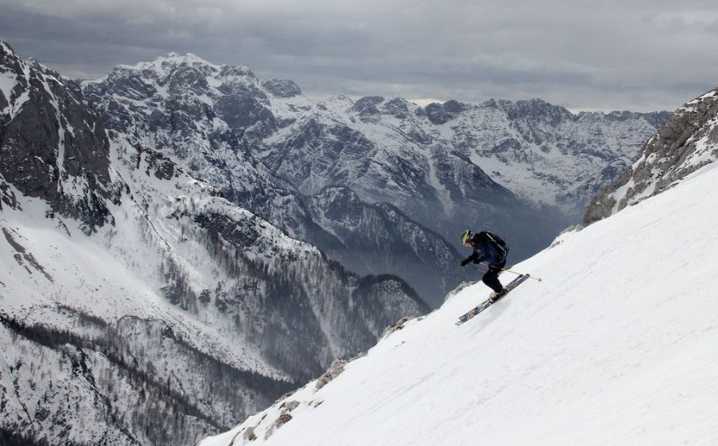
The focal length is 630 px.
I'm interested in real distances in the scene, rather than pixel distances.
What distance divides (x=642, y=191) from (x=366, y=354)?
35577mm

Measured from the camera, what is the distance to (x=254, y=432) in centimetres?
4313

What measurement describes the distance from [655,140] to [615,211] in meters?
11.4

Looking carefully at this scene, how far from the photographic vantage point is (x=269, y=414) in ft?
148

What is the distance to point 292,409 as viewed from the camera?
4185cm

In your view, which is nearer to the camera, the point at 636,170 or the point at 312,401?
the point at 312,401

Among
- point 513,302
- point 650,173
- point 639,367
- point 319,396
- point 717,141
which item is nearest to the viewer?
point 639,367

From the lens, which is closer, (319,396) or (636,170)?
(319,396)

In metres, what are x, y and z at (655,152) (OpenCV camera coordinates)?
(33.14, -7.88, 70.14)

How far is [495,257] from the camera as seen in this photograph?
31.0 metres

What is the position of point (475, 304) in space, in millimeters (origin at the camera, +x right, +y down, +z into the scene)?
(6562, 4572, 35166)

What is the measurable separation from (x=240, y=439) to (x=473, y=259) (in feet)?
79.0

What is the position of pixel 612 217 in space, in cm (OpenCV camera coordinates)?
(1484, -32, 3670)

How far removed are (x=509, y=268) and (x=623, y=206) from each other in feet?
120

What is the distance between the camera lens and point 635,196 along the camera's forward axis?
214 ft

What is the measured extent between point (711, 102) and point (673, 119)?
4970mm

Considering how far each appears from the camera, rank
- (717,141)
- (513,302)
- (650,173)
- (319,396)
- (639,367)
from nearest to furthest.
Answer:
(639,367), (513,302), (319,396), (717,141), (650,173)

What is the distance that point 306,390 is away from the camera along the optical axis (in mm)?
47101

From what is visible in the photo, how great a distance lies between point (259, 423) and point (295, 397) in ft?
10.4

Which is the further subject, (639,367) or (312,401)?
(312,401)

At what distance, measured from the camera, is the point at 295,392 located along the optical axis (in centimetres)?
5101

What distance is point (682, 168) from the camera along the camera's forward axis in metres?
58.3

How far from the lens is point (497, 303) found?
30.7m
